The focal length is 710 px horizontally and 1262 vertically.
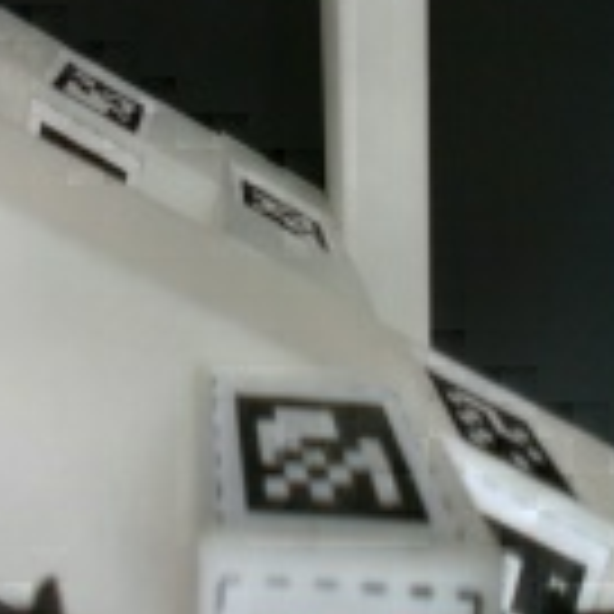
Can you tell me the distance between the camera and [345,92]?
16.9 centimetres

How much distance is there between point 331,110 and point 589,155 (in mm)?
78

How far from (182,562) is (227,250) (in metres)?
0.030

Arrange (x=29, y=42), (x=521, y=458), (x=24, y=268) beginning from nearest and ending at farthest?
(x=24, y=268) → (x=521, y=458) → (x=29, y=42)

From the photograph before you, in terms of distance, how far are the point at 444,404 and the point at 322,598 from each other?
5.4 centimetres

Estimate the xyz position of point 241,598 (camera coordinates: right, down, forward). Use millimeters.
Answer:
(-7, 16, 71)

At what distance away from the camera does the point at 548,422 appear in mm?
138

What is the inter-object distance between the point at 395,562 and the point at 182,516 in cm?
4.0

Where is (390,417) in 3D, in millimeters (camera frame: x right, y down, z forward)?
(11, 8, 95)

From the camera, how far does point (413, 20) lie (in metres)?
0.167

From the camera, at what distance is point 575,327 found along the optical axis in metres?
0.216

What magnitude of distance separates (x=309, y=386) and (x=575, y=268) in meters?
0.139

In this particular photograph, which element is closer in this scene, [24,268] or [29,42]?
[24,268]

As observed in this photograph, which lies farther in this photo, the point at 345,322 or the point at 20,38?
the point at 20,38

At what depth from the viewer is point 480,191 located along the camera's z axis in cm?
20.8

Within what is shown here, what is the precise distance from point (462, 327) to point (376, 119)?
59 millimetres

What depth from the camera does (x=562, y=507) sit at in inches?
4.42

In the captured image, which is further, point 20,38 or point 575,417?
point 575,417

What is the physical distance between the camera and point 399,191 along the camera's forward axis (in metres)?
0.173

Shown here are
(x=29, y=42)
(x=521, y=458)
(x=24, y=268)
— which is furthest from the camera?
(x=29, y=42)

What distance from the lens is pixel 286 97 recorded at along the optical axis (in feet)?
0.639

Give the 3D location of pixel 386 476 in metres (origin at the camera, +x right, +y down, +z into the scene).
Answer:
(0.009, 0.011, 0.085)

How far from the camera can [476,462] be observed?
110 mm
